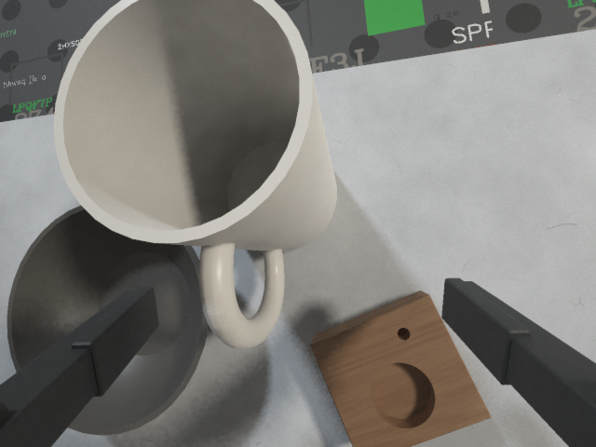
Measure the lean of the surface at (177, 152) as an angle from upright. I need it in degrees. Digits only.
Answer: 0
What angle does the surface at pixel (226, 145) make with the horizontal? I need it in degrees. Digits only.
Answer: 90
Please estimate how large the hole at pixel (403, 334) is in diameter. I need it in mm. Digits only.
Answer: 6
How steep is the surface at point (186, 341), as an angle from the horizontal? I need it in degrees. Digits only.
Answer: 41
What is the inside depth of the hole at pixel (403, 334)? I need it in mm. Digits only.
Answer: 9
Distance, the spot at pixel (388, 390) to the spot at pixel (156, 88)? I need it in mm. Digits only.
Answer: 169
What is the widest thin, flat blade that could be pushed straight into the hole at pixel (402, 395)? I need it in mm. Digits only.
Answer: 29
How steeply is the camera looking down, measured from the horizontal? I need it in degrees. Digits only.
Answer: 78
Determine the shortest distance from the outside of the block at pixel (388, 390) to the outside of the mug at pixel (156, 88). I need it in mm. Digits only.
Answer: 27
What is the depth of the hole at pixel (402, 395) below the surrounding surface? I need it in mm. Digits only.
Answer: 8
